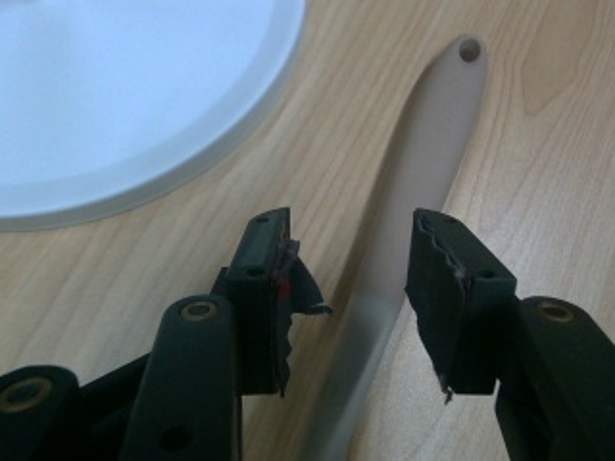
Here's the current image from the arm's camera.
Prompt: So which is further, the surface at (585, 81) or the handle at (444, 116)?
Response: surface at (585, 81)

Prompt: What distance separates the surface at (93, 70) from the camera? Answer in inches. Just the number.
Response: 6.2

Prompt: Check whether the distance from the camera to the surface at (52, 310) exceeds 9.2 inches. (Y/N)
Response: N

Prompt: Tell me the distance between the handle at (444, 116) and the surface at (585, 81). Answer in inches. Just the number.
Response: 3.2

